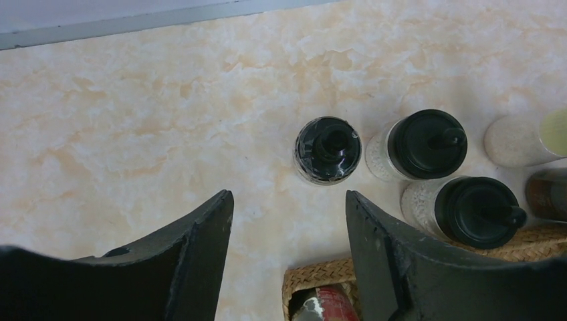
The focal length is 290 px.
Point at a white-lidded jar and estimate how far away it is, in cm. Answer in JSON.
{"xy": [524, 136], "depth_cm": 30.0}
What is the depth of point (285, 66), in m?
0.371
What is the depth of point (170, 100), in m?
0.370
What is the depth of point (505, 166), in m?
0.349
